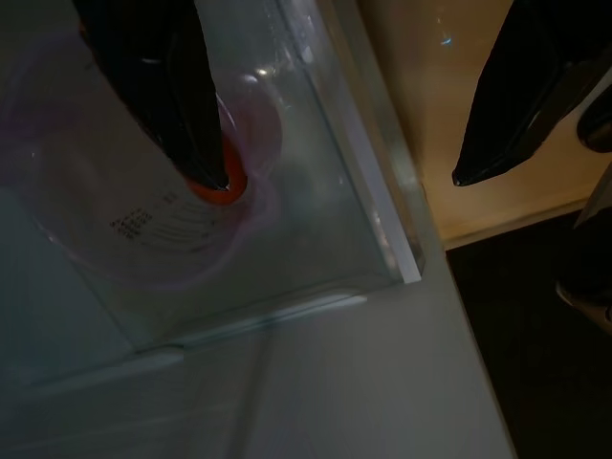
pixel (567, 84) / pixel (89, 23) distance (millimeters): 83
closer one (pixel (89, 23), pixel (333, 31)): pixel (89, 23)
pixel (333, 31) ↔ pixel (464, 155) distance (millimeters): 153
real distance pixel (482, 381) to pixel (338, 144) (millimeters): 172
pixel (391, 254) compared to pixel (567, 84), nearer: pixel (567, 84)
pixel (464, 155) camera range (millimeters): 105
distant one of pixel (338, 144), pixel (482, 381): pixel (338, 144)
